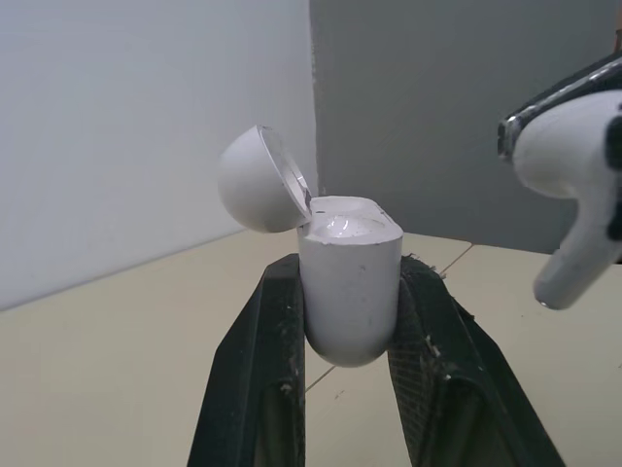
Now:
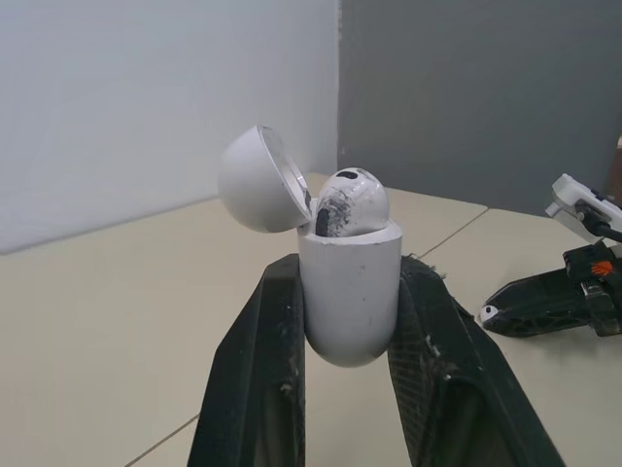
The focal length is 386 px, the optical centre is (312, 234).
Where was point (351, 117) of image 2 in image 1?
[330, 157]
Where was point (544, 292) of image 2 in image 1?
moved
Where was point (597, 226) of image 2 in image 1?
moved
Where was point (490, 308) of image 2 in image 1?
hidden
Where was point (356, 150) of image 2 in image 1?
[337, 189]
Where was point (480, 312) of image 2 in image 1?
hidden
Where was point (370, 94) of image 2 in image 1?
[348, 134]
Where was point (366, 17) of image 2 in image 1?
[339, 61]
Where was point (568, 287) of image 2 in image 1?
moved
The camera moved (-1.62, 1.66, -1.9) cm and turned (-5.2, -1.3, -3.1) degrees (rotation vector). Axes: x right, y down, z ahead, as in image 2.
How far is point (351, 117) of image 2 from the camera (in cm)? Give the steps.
In image 1: (330, 157)
Lens distortion: small
With the camera's turn undone = (330, 157) rotated by (5.2, 1.3, 3.1) degrees = (344, 121)
Shift in x = 344 - 351 = -7 px, too small to triangulate
Estimated depth ≈ 85.0 cm
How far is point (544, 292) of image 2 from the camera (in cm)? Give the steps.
In image 1: it moved, so can't triangulate
Estimated depth ≈ 26.7 cm
